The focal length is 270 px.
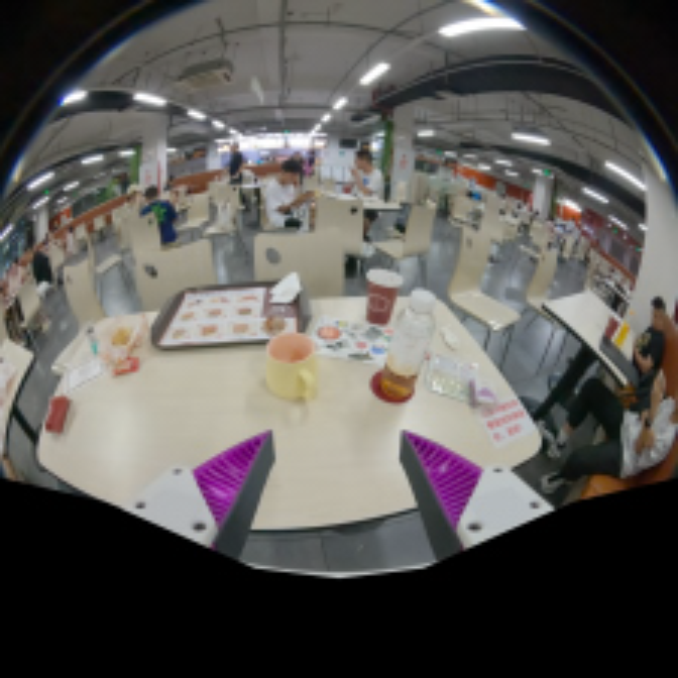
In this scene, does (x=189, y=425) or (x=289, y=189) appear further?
(x=289, y=189)

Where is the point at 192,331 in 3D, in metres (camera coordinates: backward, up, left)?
(-0.599, 0.017, 0.374)

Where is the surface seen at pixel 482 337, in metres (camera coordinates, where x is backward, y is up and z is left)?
(-2.028, 0.006, -1.223)

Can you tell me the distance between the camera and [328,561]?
0.742 m

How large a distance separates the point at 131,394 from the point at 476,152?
9.223 meters

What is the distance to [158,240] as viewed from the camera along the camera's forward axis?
1.792 meters

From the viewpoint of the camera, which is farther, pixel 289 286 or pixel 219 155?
pixel 219 155

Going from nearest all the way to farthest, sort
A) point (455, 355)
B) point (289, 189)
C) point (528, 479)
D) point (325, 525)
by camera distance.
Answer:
1. point (325, 525)
2. point (455, 355)
3. point (528, 479)
4. point (289, 189)

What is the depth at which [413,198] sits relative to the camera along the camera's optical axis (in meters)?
6.123

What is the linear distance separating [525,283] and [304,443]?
13.914ft

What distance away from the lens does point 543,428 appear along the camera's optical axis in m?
1.153

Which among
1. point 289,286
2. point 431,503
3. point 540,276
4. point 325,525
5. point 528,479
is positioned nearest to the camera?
point 431,503

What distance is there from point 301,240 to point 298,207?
1.714m

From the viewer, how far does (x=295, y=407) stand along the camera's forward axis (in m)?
0.456

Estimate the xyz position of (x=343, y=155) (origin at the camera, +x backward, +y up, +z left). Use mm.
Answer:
(-6417, 5343, -120)

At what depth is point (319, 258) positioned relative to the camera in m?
0.978

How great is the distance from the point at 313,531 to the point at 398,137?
769.3 cm

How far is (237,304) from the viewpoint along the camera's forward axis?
2.303ft

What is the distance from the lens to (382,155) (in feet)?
18.710

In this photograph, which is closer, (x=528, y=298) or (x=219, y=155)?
(x=528, y=298)

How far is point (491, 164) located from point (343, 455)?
911.8 cm

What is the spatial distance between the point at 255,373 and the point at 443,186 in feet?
23.529

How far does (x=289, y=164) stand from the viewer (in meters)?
2.066
